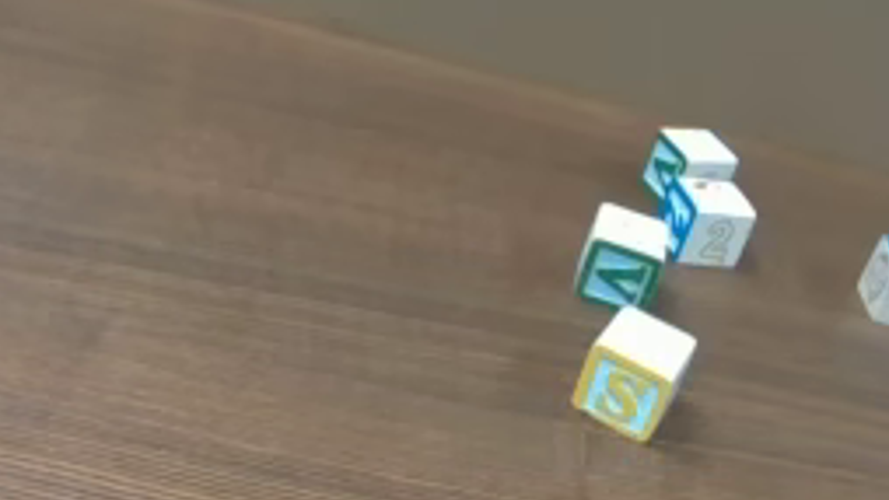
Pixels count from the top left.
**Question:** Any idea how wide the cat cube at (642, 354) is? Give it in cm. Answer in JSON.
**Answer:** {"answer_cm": 2.9}

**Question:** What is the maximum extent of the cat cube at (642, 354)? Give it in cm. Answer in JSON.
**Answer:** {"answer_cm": 4.2}

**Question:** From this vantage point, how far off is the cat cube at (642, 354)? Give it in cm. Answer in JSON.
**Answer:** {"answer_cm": 38.6}

